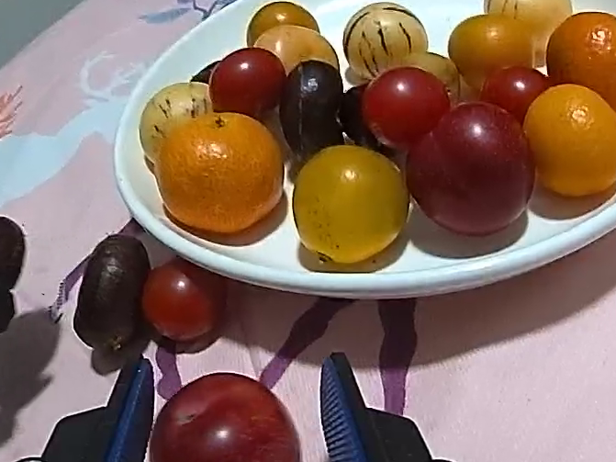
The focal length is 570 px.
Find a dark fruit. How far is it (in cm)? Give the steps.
Pixel: (314, 87)
Endpoints: (280, 109), (340, 109)
Span in pixels = 340 - 280 = 60 px
True span ~ 2.2 cm
Depth = focal length * true span / span in pixels = 570 * 2.2 / 60 = 20.9 cm
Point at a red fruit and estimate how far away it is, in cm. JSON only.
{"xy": [222, 448], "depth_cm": 11.3}
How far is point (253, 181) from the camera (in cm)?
19.6
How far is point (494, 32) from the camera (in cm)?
20.4
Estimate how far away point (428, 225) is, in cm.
18.6
